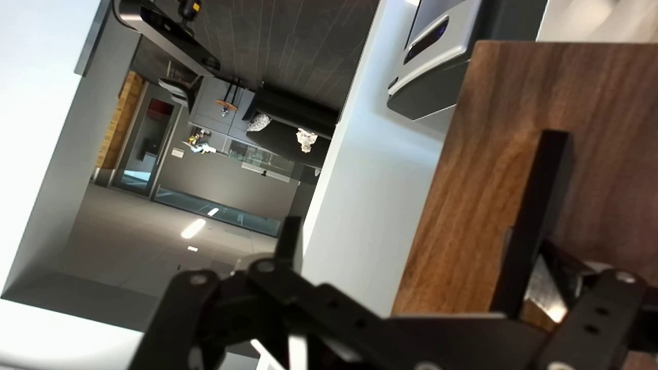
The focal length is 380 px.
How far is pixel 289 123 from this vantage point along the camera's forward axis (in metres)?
5.379

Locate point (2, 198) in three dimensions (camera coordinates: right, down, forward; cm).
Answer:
(-150.1, 5.3, 172.0)

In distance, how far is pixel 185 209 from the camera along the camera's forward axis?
6.391 meters

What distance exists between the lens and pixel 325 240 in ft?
3.164

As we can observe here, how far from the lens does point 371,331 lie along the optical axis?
0.267 ft

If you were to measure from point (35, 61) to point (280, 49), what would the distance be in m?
2.318

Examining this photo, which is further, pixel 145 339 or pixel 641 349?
pixel 641 349

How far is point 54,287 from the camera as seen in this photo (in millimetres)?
2149

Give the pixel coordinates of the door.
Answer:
[452,221]

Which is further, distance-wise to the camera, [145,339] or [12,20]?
[12,20]

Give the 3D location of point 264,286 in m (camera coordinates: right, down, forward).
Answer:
(-0.019, 0.028, 0.106)

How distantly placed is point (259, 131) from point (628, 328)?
5820 millimetres

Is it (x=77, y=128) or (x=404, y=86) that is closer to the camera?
(x=404, y=86)

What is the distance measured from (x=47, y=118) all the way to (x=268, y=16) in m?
1.962

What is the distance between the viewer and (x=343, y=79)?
4.067 meters

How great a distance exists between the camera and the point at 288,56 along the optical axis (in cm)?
385.1

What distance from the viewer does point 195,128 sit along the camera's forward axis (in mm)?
6186

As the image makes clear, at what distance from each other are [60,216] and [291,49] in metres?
2.430
